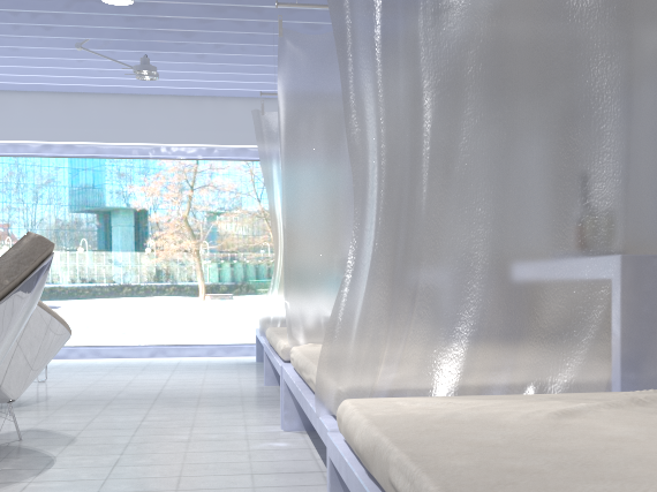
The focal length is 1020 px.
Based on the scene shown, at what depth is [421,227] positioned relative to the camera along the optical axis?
263cm

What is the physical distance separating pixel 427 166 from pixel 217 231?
9.01 m

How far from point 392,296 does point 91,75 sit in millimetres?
6935

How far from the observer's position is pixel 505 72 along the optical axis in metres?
2.63

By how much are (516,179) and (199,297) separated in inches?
357

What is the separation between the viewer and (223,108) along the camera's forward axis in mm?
9807

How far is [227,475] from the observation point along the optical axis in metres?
3.61

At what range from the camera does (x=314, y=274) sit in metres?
4.81

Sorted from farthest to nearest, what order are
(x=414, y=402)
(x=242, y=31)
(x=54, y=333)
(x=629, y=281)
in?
(x=242, y=31), (x=54, y=333), (x=629, y=281), (x=414, y=402)

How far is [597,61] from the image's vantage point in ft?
8.73

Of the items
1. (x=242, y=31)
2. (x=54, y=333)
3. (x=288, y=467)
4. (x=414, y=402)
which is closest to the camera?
(x=414, y=402)

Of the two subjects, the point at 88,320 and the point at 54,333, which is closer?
the point at 54,333

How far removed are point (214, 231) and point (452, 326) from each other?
357 inches

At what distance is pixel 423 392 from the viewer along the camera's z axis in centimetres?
259

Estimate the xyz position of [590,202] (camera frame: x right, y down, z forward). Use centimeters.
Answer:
(69, -12, 265)

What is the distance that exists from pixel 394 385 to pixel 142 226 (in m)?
9.12

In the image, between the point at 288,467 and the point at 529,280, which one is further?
the point at 288,467

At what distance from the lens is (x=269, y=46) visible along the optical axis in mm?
8078

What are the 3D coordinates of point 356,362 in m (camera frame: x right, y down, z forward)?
(0.07, 0.29, 2.57)

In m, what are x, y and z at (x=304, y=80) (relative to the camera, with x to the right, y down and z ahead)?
(-0.10, -0.76, 4.81)

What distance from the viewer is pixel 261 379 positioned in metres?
7.37

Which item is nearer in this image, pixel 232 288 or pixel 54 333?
pixel 54 333

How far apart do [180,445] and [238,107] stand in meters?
5.90
